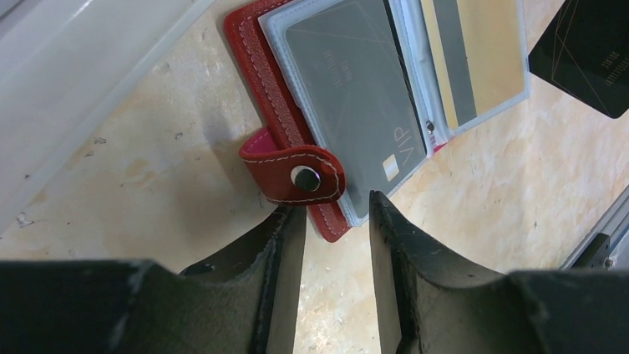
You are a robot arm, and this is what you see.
Which would survive longer if the image were gradually cropped from the right: the grey card @ [356, 94] or the gold card @ [478, 28]?
Answer: the grey card
Sweeping across the picture rightward, which of the dark card @ [598, 44] or the grey card @ [356, 94] gets touched last?
Answer: the dark card
Would the NumPy slice img[:, img.shape[1] // 2:] include the gold card @ [478, 28]?
Answer: yes
If you had to point to where the dark card @ [598, 44] is, would you point right or left of centre?
Answer: right
